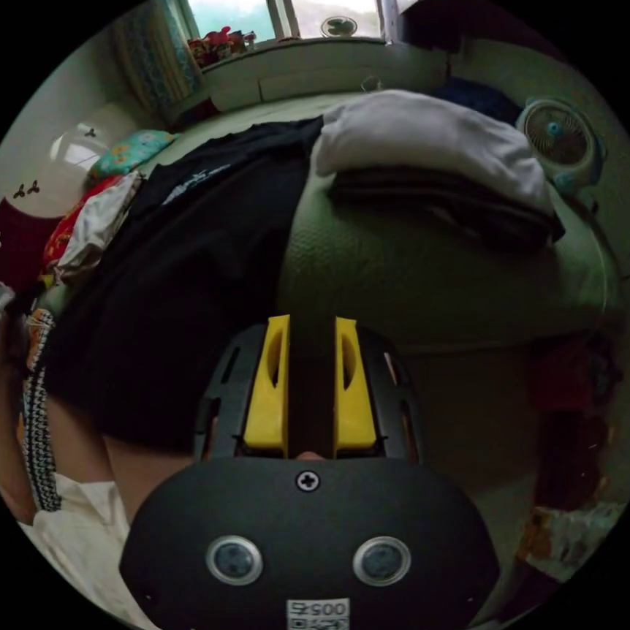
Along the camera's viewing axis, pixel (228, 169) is 35 cm out.
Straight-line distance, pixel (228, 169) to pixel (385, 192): 34 cm.
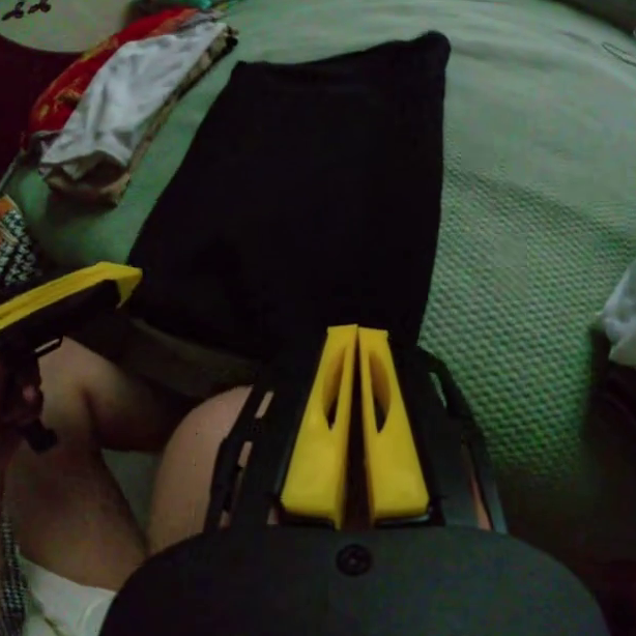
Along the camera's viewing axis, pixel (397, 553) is 4 cm out.
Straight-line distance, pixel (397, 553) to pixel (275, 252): 24 cm.
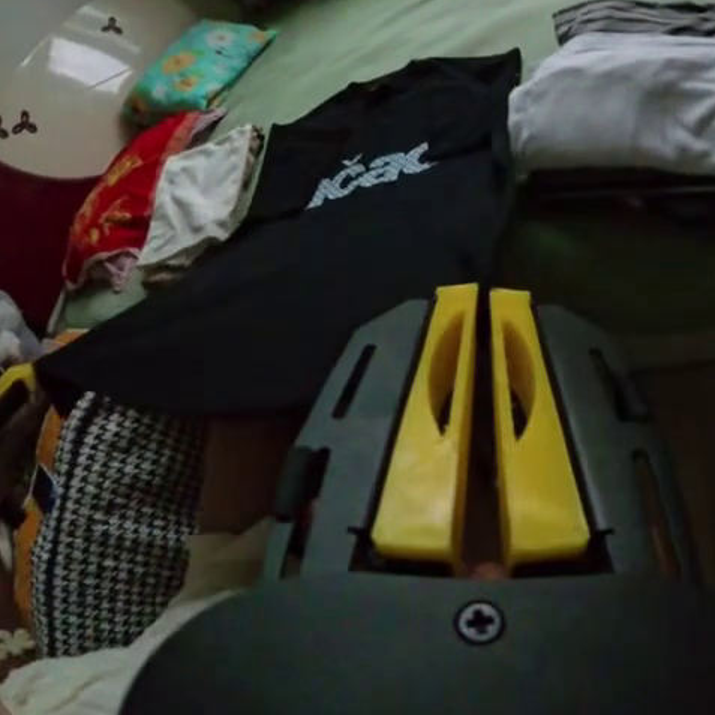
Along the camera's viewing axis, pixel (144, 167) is 120 cm out.
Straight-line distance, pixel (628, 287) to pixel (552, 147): 20 cm.
